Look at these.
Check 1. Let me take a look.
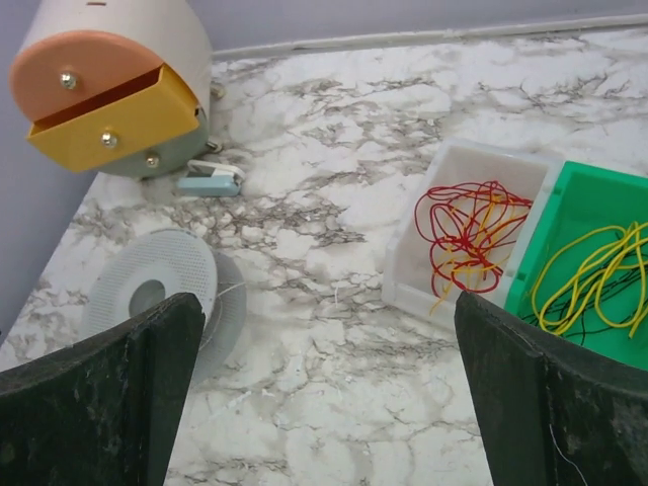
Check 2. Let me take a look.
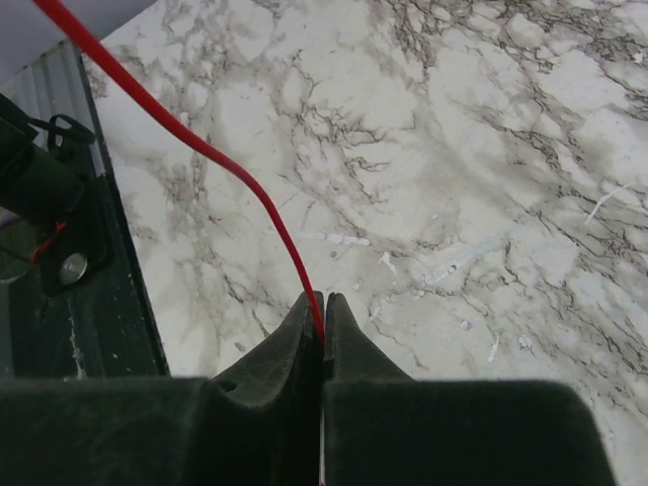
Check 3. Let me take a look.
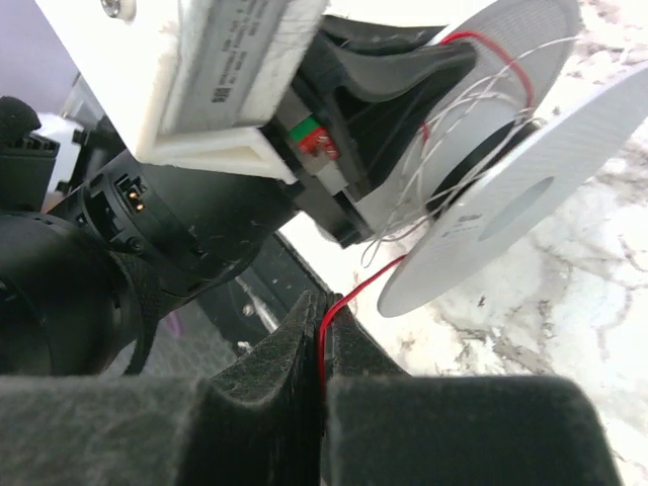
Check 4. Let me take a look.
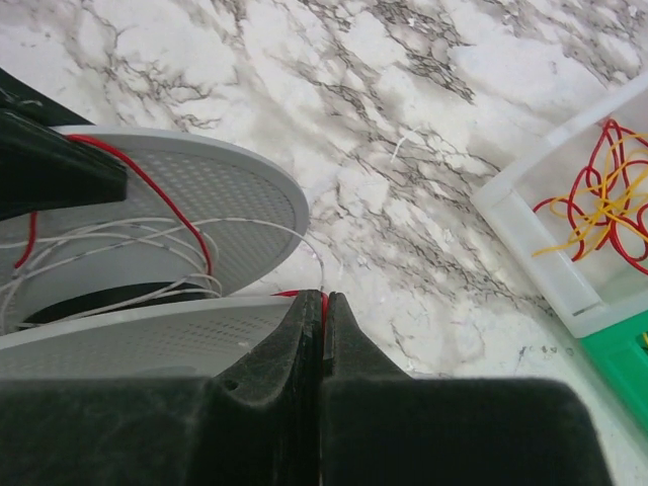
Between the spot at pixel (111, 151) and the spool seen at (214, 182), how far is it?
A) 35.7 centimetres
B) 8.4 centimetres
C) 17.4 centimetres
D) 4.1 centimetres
D
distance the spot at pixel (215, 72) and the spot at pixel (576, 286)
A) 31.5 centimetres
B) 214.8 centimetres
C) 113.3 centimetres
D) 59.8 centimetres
A
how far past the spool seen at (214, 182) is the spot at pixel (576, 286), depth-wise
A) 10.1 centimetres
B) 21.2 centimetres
A
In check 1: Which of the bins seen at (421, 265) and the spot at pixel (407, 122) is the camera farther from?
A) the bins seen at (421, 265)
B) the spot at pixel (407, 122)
B
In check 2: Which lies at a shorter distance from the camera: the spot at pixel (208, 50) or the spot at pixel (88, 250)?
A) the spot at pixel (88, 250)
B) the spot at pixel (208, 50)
A
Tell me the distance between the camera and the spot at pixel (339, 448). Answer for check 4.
3.0 centimetres
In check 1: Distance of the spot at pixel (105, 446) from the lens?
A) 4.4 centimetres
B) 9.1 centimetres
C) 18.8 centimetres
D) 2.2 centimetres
B
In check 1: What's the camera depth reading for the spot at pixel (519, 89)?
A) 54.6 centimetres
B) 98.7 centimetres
A
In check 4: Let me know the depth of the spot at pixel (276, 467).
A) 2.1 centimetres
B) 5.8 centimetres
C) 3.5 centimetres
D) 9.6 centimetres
B
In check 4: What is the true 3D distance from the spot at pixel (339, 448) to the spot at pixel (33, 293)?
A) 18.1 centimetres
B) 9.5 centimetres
A
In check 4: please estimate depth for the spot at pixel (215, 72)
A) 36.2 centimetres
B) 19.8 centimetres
A
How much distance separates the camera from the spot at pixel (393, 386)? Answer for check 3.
3.3 centimetres
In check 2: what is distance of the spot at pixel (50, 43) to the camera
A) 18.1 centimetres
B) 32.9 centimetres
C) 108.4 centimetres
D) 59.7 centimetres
D
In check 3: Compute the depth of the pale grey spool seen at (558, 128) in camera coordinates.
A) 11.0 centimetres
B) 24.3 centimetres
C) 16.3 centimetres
C
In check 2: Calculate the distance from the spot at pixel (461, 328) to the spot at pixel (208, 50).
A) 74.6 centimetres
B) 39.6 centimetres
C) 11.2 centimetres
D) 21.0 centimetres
B
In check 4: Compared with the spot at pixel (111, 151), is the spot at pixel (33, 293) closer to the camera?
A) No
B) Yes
A
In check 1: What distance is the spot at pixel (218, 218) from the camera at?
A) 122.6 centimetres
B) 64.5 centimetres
B
